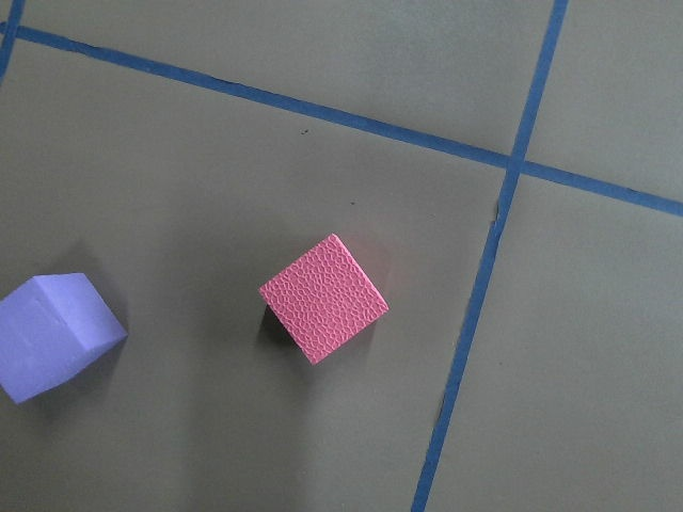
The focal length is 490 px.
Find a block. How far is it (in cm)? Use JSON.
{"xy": [58, 325], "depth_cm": 31.8}
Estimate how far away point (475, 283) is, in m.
0.37
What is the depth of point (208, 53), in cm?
37.3
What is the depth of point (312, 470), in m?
0.37
